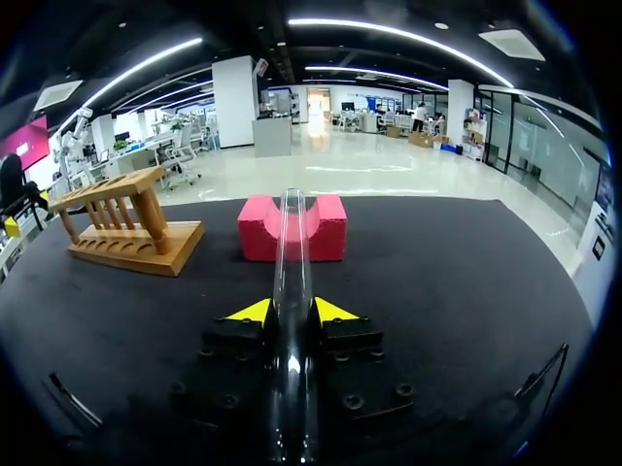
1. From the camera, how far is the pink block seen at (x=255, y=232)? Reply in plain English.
About 0.15 metres.
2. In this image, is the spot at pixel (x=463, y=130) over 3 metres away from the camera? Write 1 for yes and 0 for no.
1
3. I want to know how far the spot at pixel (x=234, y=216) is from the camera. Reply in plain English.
Somewhere near 0.23 metres.
